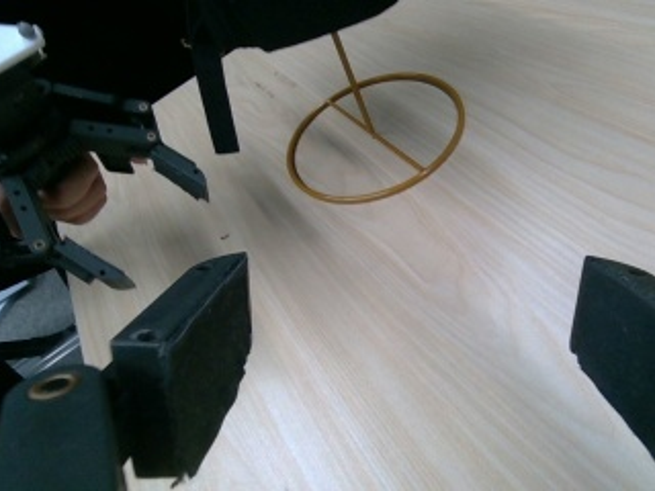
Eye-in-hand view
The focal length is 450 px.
Which is further into the scene, pixel (610, 350) or pixel (86, 140)? Reply in plain English.
Pixel (86, 140) is more distant.
In the actual world, pixel (631, 406) is how far from the black strap at (213, 97)? Reply in plain English.
Around 11.0 inches.
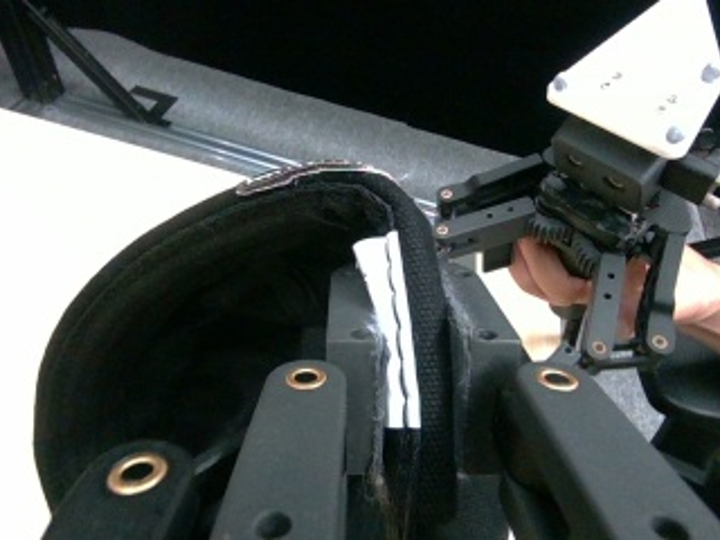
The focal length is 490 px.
Which is further into the scene, pixel (50, 93) or pixel (95, 203)? Reply in plain English.
Pixel (50, 93) is more distant.
In the actual world, pixel (610, 437) is how far from pixel (583, 109)? Reply in plain English.
Around 6.5 inches.
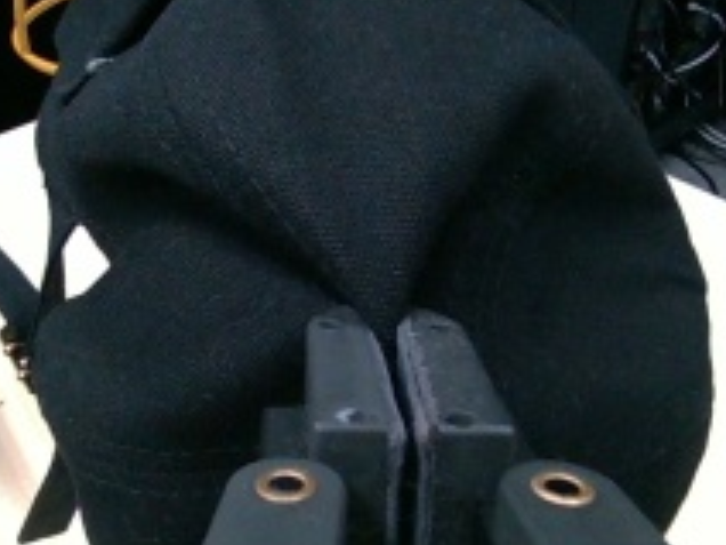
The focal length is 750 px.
Which is further into the scene, pixel (265, 502) or the cap at (368, 155)? Reply in plain English.
The cap at (368, 155) is more distant.
In the actual world, pixel (29, 238) is how far from the cap at (368, 155)? Reply in plain English.
Around 18.5 inches.
